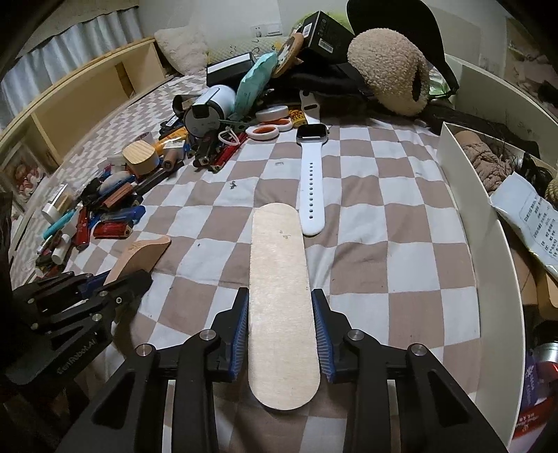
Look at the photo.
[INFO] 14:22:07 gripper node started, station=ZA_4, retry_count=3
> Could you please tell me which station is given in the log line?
ZA_4
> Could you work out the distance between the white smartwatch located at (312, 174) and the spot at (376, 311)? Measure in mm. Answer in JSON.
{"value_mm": 134}
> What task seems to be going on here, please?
A robot gripper seems to be picking up or placing a long pale object on a cloth-covered surface, with many assorted items around it.
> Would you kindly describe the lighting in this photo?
The scene is brightly and fairly evenly lit, so most objects are easy to see.
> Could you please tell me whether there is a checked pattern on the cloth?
Yes, there is.
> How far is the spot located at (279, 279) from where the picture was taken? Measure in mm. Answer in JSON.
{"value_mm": 117}
